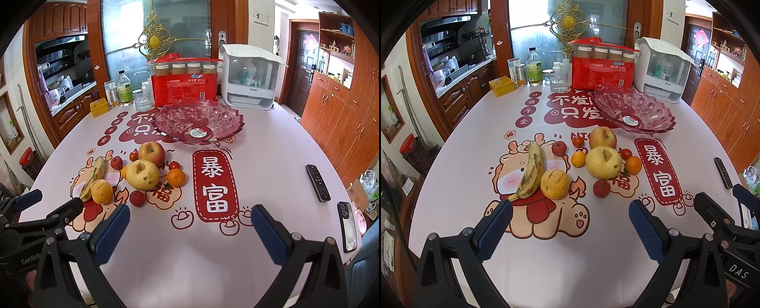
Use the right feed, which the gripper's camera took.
- Tell me how wide the blemished orange @ (554, 184) is. [centimeters] Roughly is fine. Leave out the unit.
= 5
- how wide the large pale pear @ (603, 162) is, in centimeters? Roughly is fine. Leave out the unit.
= 7
